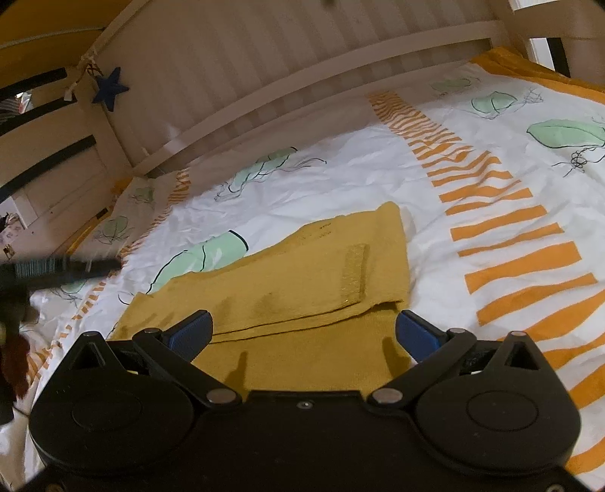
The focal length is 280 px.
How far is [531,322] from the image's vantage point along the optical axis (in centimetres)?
12.0

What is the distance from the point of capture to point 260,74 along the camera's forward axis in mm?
914

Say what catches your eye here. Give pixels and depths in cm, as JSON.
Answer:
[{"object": "mustard garment", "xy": [302, 280], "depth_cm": 25.1}, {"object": "white bedspread", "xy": [378, 177], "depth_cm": 36.3}]

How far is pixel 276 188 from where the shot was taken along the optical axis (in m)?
0.513

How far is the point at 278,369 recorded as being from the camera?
0.177 meters

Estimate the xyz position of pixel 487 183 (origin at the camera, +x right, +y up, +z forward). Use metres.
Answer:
(0.183, 0.064, 0.236)

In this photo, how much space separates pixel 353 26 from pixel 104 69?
1187 millimetres

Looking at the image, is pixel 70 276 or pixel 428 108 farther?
pixel 428 108

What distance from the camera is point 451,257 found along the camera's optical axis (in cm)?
19.5

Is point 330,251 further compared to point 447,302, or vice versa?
point 330,251

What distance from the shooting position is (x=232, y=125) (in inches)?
41.15

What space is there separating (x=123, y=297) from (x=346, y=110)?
0.783 metres

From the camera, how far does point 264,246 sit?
35.1 cm

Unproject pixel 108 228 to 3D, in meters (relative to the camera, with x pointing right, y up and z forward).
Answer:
(-0.693, 0.068, 0.810)

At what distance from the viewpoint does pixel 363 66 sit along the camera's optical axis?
0.829 metres

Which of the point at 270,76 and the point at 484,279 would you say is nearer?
the point at 484,279

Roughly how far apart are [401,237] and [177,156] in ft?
3.926

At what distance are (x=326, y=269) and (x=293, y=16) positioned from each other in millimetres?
994
